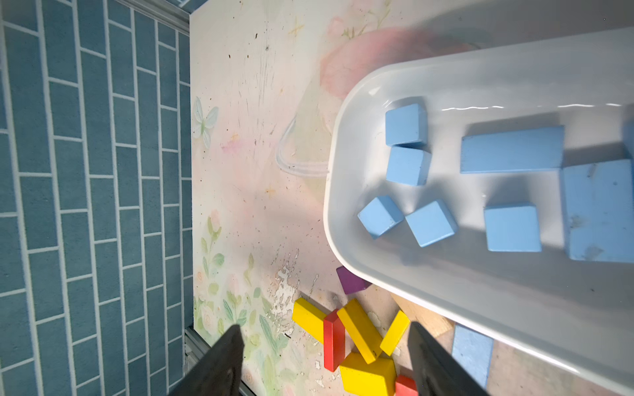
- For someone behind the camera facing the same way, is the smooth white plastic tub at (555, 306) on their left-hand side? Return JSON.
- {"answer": "no"}
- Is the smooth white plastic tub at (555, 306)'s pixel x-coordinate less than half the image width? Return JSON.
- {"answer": "no"}
